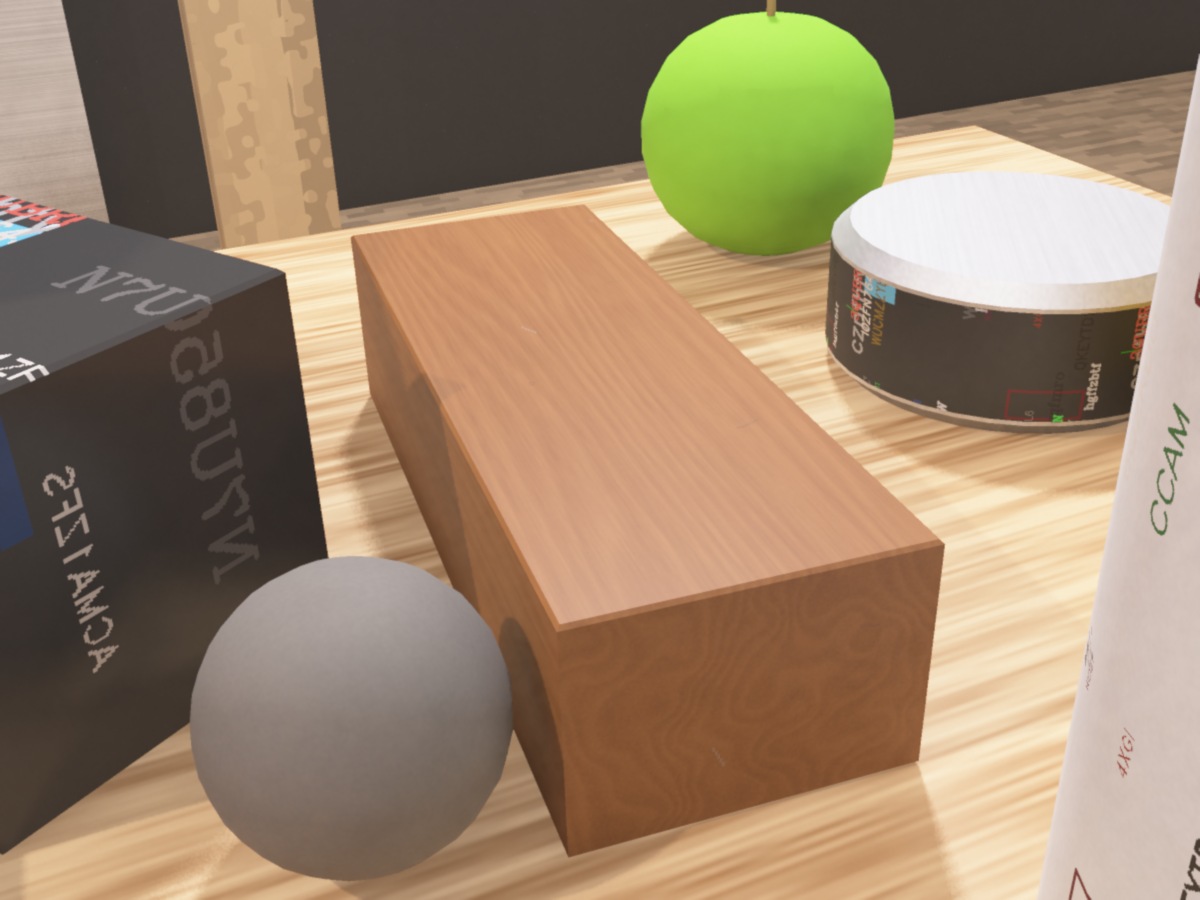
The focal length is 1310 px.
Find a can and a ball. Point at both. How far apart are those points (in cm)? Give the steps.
Can: pixel (996, 298), depth ≈ 27.0 cm
Ball: pixel (351, 718), depth ≈ 15.6 cm
Offset in the image plane ≈ 12.8 cm
Depth offset = 27.0 - 15.6 = 11.4 cm
Straight-line distance = √(offset in the image plane² + depth offset²) = √(12.8² + 11.4²) = 17.1 cm
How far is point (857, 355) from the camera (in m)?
0.299
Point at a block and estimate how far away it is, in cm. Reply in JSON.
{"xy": [643, 528], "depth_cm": 18.2}
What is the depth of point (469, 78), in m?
2.621
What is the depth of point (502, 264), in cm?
27.3
